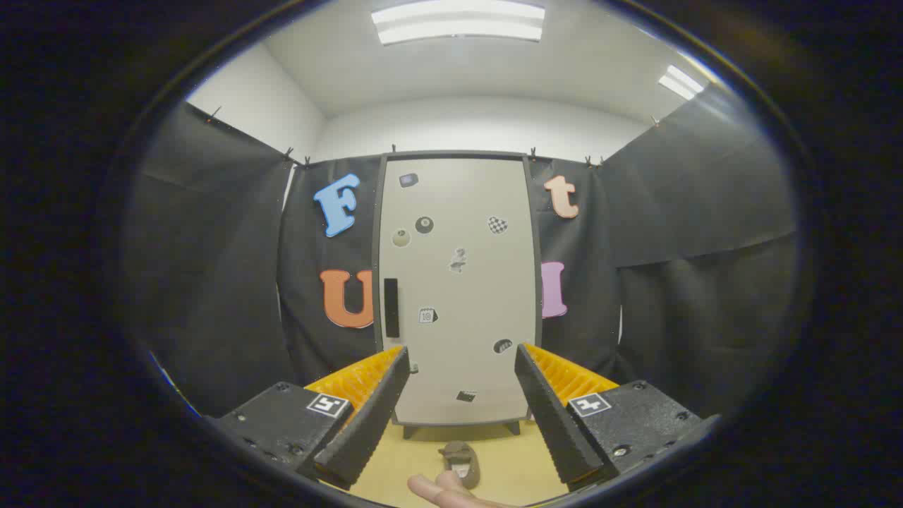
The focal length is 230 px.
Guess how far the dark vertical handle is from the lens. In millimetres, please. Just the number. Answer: 468
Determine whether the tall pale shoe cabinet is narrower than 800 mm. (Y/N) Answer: Y
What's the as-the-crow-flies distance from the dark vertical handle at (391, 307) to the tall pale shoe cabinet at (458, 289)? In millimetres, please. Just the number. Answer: 150
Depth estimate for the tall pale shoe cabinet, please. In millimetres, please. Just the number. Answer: 490
